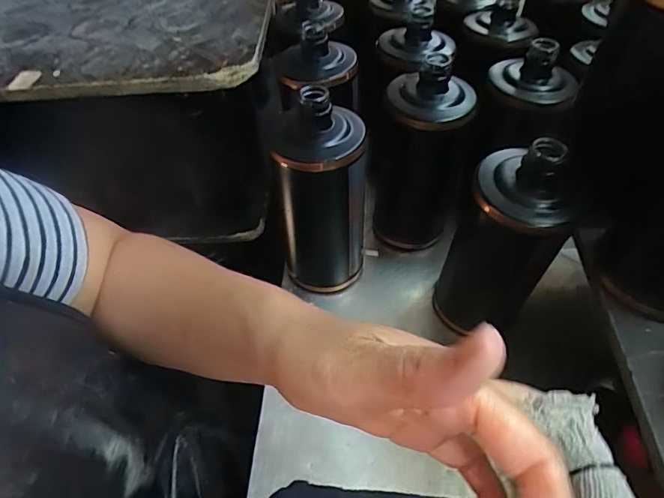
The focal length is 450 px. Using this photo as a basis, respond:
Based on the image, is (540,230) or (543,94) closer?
(540,230)

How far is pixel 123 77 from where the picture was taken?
430 millimetres

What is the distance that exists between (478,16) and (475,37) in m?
0.029

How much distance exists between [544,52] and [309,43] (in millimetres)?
214

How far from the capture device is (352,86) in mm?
448

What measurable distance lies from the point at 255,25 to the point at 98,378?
1.303ft

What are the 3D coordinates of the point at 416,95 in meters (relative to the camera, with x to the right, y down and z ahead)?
(0.075, -0.137, 0.403)

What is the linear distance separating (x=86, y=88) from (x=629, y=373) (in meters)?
0.503

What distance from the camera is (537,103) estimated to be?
40.9 cm

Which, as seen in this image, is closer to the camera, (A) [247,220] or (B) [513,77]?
(B) [513,77]

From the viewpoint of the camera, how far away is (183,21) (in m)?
0.510

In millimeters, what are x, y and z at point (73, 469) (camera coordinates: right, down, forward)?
(-114, 97, 199)

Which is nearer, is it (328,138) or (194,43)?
(328,138)

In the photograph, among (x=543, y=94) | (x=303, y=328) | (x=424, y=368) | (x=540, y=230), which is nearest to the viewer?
(x=424, y=368)

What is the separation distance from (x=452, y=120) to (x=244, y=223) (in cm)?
33.1

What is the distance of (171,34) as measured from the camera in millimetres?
487

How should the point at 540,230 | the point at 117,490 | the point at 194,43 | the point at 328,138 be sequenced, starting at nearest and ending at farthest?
the point at 117,490, the point at 540,230, the point at 328,138, the point at 194,43

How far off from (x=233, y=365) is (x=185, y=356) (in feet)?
0.139

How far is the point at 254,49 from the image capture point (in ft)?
1.530

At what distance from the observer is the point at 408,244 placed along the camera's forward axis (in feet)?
1.702

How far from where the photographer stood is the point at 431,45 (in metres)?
0.453

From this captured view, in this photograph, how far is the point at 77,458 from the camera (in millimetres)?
201

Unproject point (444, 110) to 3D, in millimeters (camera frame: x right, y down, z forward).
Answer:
(97, -119, 391)
